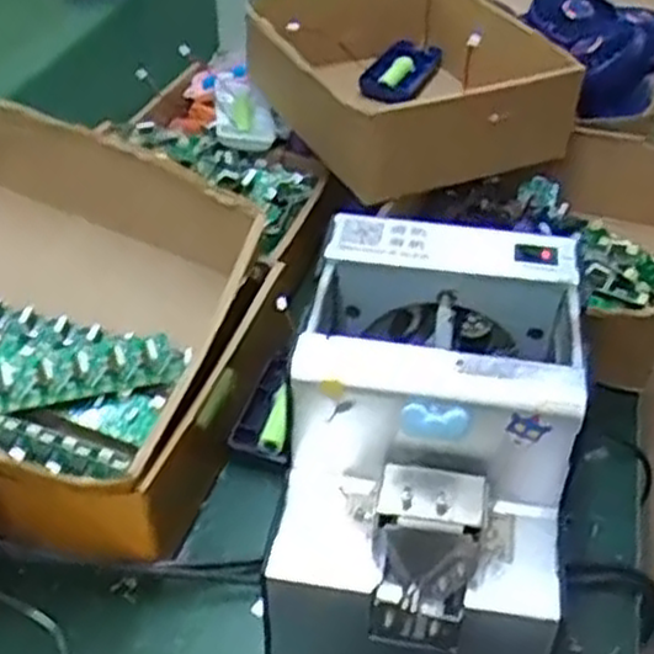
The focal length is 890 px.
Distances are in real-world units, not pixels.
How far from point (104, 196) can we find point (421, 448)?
28.3 centimetres

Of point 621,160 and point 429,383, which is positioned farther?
point 621,160

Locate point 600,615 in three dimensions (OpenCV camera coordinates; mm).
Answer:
(136, 143, 443)

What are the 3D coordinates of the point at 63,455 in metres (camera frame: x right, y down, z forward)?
(-0.135, 0.066, 0.456)

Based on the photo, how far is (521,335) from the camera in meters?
0.445

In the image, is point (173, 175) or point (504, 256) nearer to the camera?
point (504, 256)

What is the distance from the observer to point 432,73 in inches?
29.78

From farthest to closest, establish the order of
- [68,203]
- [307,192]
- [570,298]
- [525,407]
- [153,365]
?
1. [307,192]
2. [68,203]
3. [153,365]
4. [570,298]
5. [525,407]

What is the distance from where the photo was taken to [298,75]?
1.988 feet

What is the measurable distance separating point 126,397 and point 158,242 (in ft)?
0.398

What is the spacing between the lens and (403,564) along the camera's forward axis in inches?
14.65

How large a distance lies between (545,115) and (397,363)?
310 millimetres

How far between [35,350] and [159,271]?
0.114 metres

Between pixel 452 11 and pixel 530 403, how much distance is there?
1.538 feet

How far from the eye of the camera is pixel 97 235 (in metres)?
0.583

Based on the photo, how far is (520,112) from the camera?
1.956 ft

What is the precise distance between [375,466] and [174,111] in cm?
45.7

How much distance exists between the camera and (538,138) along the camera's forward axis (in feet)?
2.041

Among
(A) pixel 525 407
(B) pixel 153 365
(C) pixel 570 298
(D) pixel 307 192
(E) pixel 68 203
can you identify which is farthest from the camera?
(D) pixel 307 192

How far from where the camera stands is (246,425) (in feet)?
1.742

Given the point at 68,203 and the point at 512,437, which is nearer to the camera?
the point at 512,437

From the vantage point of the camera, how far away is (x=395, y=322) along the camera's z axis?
0.455 metres

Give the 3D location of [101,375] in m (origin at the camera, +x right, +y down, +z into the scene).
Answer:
(-0.123, 0.026, 0.484)
